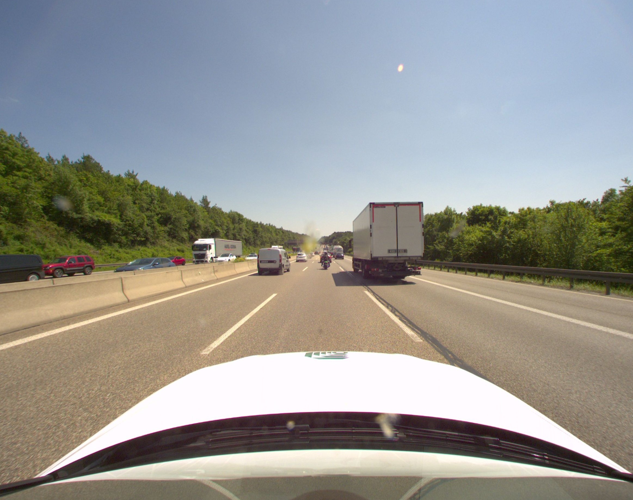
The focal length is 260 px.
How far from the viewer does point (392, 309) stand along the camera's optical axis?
22.5 feet

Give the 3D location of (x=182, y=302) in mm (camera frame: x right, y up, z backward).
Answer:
(-4237, -1655, -8474)

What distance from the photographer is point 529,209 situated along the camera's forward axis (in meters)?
24.8

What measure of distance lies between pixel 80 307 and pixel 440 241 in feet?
133

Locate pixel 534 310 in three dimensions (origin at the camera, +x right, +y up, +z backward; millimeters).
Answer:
(5430, -1493, -6412)

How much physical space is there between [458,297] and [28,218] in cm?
4636

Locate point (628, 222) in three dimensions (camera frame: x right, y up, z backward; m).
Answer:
(19.62, 1.67, -16.09)

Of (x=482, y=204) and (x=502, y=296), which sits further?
(x=482, y=204)

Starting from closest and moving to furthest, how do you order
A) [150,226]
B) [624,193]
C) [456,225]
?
[624,193] < [456,225] < [150,226]

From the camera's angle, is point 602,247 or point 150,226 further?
point 150,226

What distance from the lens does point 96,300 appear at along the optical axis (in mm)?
7553

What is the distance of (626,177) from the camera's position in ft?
54.6

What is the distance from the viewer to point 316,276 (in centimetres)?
1694

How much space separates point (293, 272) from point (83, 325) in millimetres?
15419

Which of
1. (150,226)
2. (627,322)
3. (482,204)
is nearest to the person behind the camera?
(627,322)

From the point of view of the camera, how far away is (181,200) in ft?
242

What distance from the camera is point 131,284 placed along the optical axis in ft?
29.5

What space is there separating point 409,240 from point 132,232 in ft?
164

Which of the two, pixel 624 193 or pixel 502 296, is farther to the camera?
pixel 624 193

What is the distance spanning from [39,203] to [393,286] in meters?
44.1

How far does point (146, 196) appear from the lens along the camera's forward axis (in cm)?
5451

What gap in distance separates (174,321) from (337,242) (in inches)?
2632

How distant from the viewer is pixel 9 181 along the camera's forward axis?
3321 cm
